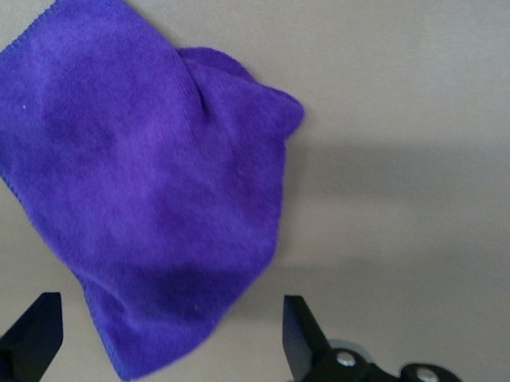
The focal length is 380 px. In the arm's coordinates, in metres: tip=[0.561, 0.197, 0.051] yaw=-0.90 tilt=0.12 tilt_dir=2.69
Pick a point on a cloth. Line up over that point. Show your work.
Cloth: pixel (136, 149)
Going straight down, the gripper lands at: (186, 270)
Error right in the picture ≈ -0.022 m
Error up in the picture ≈ 0.064 m
Picture right, in the arm's axes = (cos(yaw), sin(yaw)) = (cos(-0.90), sin(-0.90)) = (0.622, -0.783)
Picture up, in the arm's axes = (-sin(yaw), cos(yaw)) = (0.783, 0.622)
Move = error right × picture right + error up × picture up = -0.022 × (0.622, -0.783) + 0.064 × (0.783, 0.622) = (0.036, 0.057) m
Target = tip + move = (0.561, 0.197) + (0.036, 0.057) = (0.597, 0.254) m
Length of the move = √(0.036² + 0.057²) = 0.067 m
Lined up before moving (within 0.02 m)? 0.067 ≥ 0.02, so no
